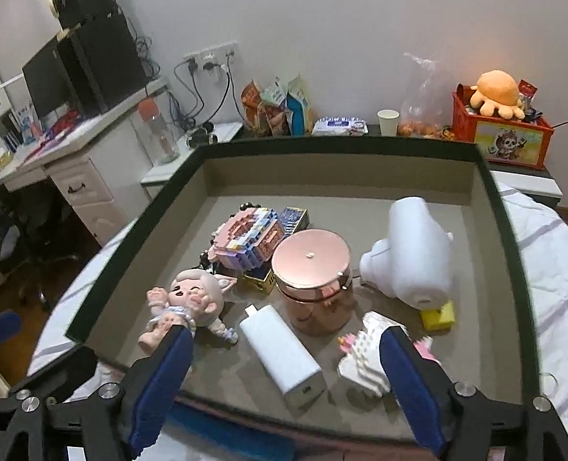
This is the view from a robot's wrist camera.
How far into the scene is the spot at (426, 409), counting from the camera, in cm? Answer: 6.7 centimeters
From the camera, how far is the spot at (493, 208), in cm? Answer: 17.9 centimeters
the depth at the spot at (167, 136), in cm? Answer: 103.7 centimeters
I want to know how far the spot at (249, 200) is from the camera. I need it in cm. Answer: 31.1 centimeters
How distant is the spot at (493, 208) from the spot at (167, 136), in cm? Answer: 109.6 centimeters
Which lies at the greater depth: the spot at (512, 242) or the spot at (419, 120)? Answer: The spot at (419, 120)
